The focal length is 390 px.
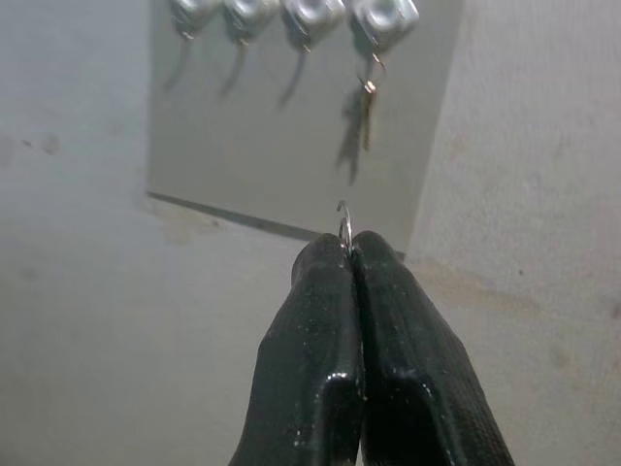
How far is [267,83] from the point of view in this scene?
360mm

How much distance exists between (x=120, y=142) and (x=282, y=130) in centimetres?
19.5

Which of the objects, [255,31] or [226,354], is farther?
[226,354]

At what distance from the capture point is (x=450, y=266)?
0.35 m

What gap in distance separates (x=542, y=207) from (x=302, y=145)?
0.21m

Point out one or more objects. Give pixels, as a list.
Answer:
- thin metal key ring (343, 221)

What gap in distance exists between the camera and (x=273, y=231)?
392mm

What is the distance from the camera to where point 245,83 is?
367 mm

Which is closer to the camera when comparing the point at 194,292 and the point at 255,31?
the point at 255,31

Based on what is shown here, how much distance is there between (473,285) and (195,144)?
0.30m

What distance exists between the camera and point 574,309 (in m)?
0.32

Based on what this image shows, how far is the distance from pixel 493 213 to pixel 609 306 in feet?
0.38

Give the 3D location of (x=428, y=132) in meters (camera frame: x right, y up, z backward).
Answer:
(0.099, 0.080, -0.328)

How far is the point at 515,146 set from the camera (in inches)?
12.28

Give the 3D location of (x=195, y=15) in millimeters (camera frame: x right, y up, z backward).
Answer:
(-107, 198, -365)

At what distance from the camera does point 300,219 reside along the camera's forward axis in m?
0.38

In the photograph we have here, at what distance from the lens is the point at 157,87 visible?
40.0 centimetres
